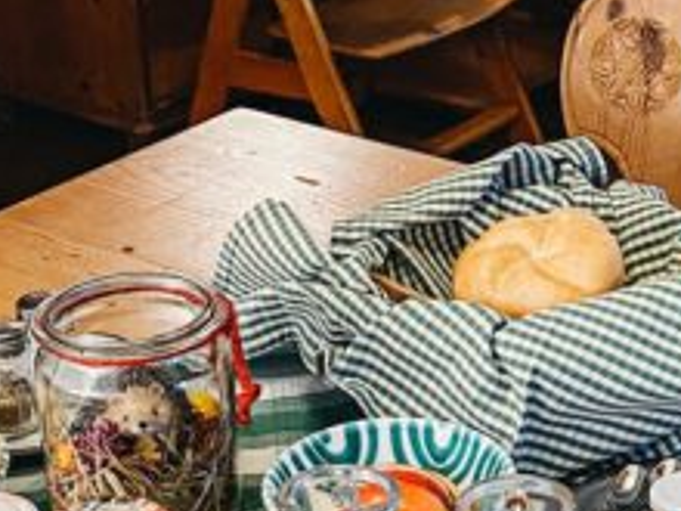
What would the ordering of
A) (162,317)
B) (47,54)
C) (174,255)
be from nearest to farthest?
(162,317) < (174,255) < (47,54)

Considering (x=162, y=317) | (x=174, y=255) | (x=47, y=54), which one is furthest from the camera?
(x=47, y=54)

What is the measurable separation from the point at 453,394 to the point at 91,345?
10.1 inches

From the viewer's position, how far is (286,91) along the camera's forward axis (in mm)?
3787

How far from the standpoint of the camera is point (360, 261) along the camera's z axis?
155cm

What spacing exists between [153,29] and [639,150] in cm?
207

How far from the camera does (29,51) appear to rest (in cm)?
412

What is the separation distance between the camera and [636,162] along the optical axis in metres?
2.03

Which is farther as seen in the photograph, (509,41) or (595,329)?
(509,41)

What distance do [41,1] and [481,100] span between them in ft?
2.76

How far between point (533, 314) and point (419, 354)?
8 cm

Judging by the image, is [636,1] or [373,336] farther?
[636,1]

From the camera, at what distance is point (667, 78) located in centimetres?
200

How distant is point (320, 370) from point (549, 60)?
9.67 feet

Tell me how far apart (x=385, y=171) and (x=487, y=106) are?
6.94ft

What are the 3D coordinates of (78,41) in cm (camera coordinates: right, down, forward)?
(-48, -40, 403)

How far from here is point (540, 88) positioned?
431 centimetres

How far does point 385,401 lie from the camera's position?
1440mm

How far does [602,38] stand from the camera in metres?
2.03

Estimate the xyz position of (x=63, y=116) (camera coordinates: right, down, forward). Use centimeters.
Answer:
(-53, -27, 423)

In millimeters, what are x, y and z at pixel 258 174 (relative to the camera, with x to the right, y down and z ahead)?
(-74, -73, 1957)

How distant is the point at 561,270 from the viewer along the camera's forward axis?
1481mm

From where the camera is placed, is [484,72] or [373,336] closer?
[373,336]
